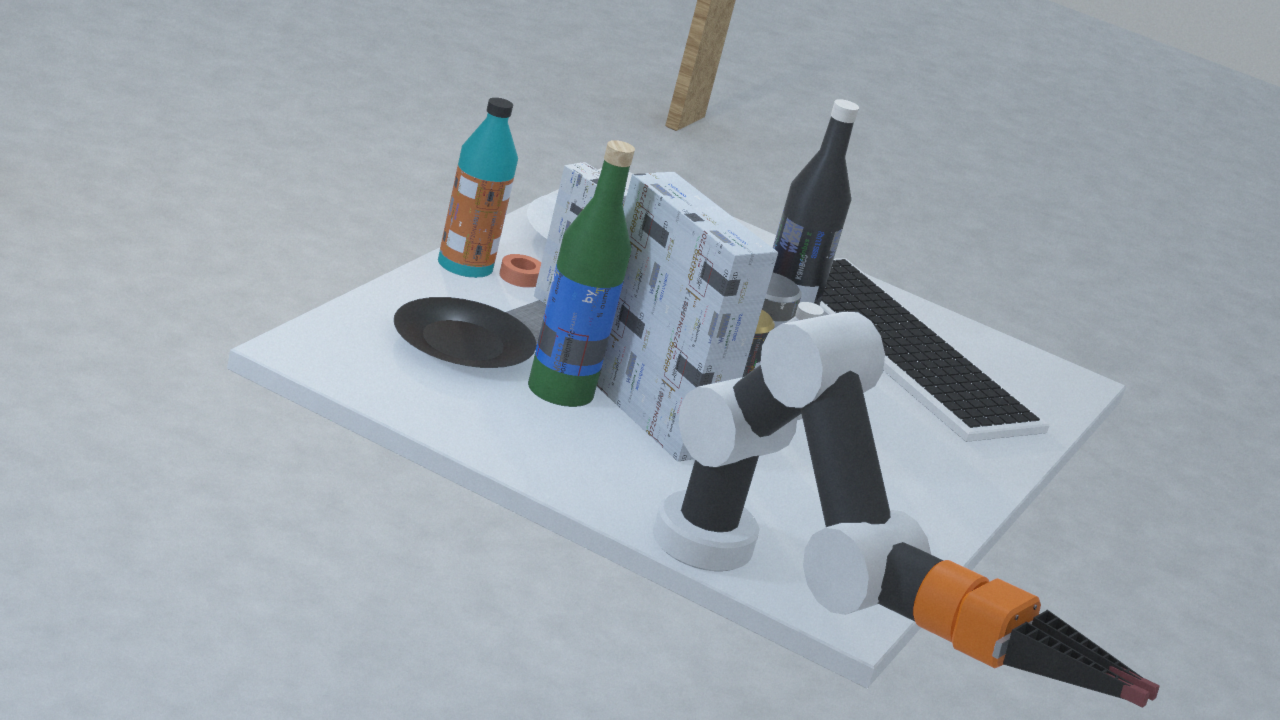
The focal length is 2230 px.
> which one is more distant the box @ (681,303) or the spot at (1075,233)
The spot at (1075,233), it's more distant.
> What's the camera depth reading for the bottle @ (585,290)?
2.41 m from the camera.
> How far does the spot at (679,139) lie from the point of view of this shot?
Looks like 5.20 m.
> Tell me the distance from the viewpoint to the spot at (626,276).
Looks like 2.46 m.
